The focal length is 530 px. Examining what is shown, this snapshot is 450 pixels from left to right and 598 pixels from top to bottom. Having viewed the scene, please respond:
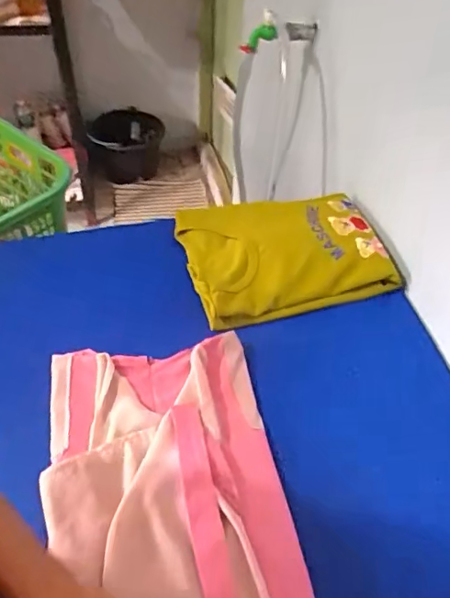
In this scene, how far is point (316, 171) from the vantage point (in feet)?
5.229

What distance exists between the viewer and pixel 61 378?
70.6cm

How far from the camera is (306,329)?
31.84 inches

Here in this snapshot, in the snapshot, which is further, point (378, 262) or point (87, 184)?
point (87, 184)

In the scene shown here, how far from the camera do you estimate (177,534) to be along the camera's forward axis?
520 mm

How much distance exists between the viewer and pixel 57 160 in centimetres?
108.5

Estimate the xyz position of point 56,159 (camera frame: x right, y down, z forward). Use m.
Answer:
(-0.334, -0.278, 1.080)

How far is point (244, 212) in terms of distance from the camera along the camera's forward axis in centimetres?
86.9

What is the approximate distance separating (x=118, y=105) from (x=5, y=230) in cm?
176.4

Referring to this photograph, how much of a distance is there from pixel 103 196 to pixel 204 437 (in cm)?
175.3

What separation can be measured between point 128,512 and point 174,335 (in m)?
0.458

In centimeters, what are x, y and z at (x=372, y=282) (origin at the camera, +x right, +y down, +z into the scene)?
(23.2, -2.7, 81.4)

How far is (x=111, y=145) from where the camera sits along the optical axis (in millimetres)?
2192

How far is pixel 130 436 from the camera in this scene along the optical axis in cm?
63.0

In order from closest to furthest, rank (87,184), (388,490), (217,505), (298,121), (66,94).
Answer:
(217,505) → (388,490) → (298,121) → (66,94) → (87,184)

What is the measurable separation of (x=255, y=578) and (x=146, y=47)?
2097mm

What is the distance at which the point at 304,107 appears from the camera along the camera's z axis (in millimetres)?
1324

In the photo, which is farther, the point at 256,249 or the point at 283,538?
the point at 256,249

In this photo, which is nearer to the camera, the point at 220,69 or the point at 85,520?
the point at 85,520

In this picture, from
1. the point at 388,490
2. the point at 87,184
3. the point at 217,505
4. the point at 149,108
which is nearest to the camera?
the point at 217,505

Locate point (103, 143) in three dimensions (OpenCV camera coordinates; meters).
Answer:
(-0.489, -0.630, 2.188)

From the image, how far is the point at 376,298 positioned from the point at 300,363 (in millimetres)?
159

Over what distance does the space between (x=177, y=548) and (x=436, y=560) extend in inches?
16.33
